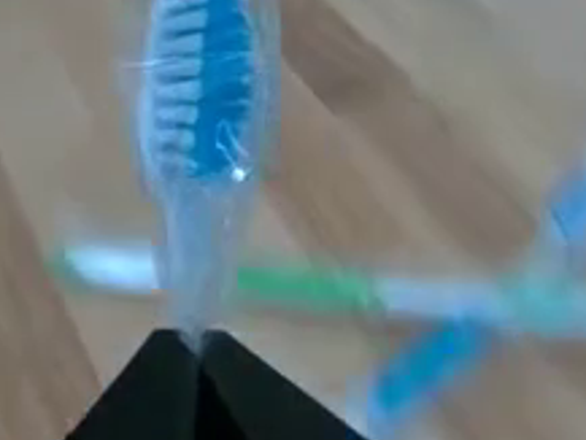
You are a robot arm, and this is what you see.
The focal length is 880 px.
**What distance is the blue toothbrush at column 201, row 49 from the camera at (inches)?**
4.0 inches

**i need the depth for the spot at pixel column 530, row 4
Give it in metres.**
0.406 metres

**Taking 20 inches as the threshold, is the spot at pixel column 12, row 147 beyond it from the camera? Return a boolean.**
false

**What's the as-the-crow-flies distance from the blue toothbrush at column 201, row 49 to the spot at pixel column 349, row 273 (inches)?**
8.8 inches

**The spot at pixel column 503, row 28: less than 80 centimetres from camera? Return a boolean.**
true

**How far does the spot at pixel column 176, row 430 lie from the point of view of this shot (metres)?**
0.076 metres

